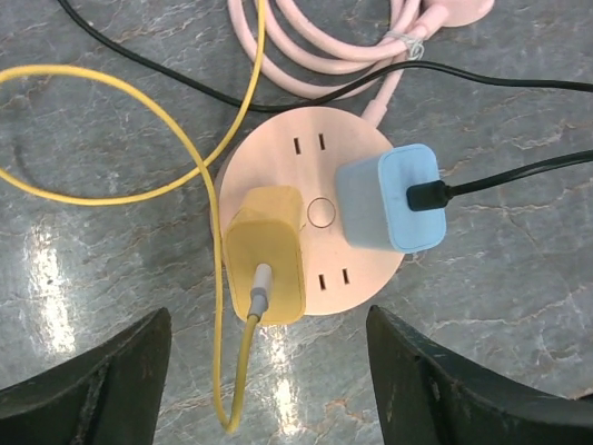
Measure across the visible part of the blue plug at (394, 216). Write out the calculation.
True span ≈ 3.9 cm
Opposite edges: (382, 154), (401, 251)
Span in pixels = √((401 − 382)² + (251 − 154)²) = 99 px
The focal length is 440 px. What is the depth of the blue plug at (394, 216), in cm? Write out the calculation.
Distance = focal length × true span / span in pixels = 440 × 3.9 / 99 = 17.3 cm
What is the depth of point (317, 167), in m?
0.21
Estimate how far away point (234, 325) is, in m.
0.23
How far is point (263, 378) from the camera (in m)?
0.24
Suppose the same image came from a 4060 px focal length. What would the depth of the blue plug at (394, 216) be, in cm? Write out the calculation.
Distance = focal length × true span / span in pixels = 4060 × 3.9 / 99 = 159.9 cm
